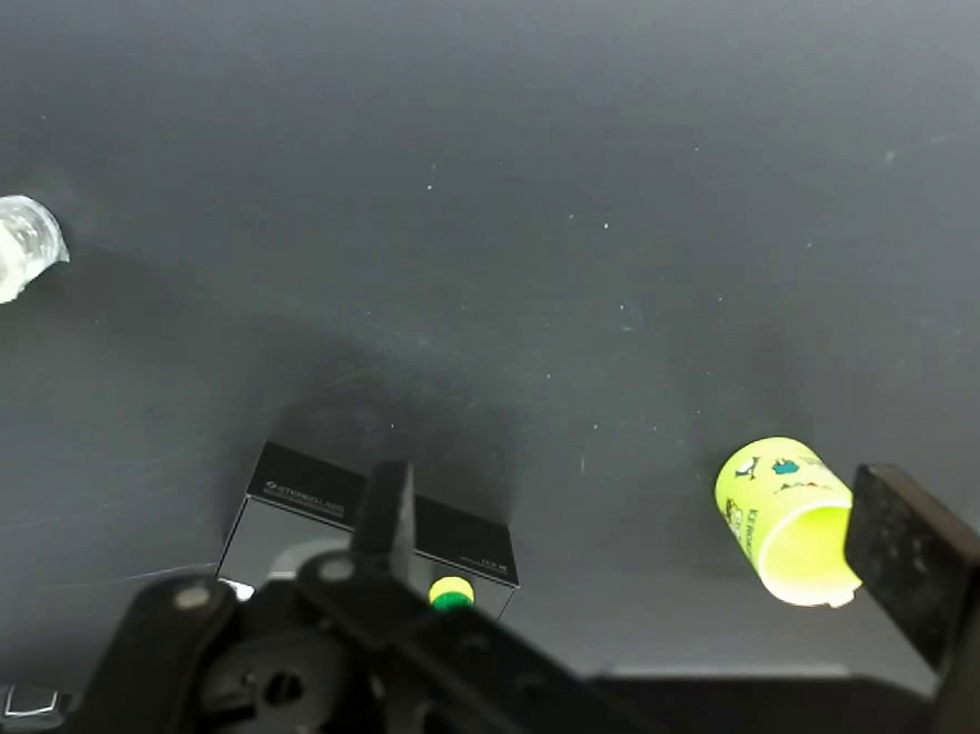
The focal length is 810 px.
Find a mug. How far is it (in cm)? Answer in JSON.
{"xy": [783, 520], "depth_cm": 54.0}
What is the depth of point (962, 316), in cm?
59.5
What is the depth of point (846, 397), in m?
0.616
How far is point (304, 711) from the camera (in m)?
0.116
